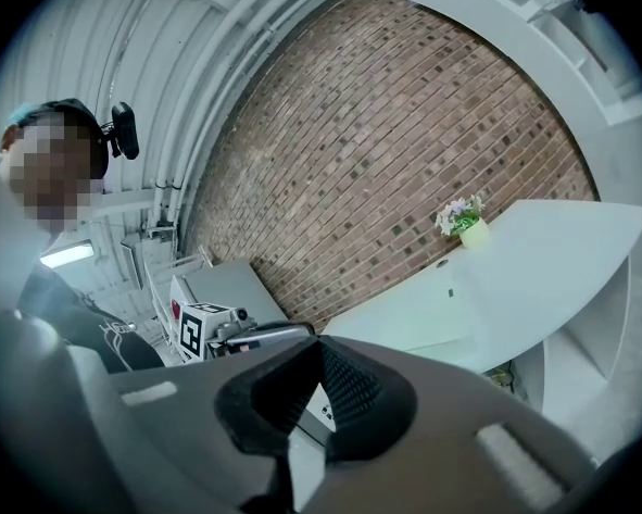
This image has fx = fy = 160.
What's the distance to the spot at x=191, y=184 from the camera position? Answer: about 142.9 cm
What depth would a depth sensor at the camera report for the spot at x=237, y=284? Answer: about 105.3 cm
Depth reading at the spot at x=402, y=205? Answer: about 71.9 cm
